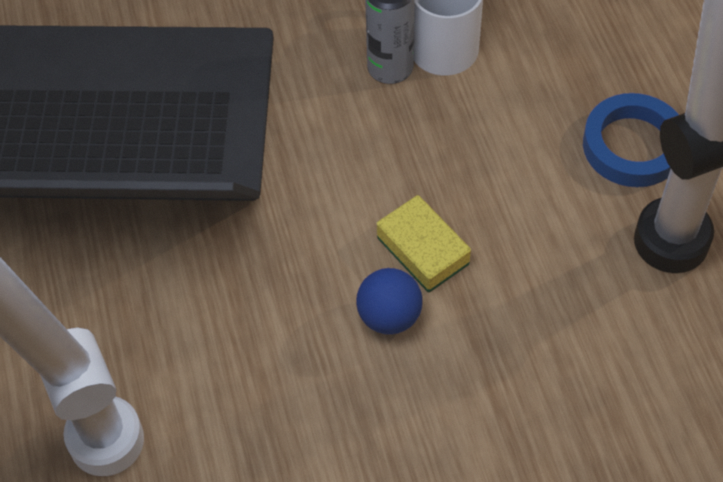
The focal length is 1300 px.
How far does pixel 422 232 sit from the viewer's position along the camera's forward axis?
53.14 inches

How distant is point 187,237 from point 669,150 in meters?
0.509

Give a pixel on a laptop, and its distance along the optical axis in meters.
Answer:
(133, 111), 1.463 meters

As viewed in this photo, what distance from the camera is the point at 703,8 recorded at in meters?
1.093

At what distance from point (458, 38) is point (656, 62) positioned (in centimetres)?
23.9

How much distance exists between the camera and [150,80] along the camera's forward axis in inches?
58.58

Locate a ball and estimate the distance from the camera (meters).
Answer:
(389, 301), 1.272 meters

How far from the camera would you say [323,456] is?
1256mm

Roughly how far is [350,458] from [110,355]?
268 millimetres

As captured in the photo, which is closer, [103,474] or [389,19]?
[103,474]

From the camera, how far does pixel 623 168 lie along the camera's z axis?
1.395 meters

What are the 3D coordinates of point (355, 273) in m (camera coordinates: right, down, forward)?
(-0.007, 0.034, 1.362)

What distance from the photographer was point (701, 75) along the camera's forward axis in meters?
1.135

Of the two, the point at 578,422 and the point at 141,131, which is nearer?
the point at 578,422

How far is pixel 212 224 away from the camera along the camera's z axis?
55.05 inches

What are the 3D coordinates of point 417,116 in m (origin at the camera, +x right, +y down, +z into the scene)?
(0.063, -0.140, 1.468)

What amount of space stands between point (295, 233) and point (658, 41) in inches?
19.27

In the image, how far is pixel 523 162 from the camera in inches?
56.36

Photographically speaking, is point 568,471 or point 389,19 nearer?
point 568,471
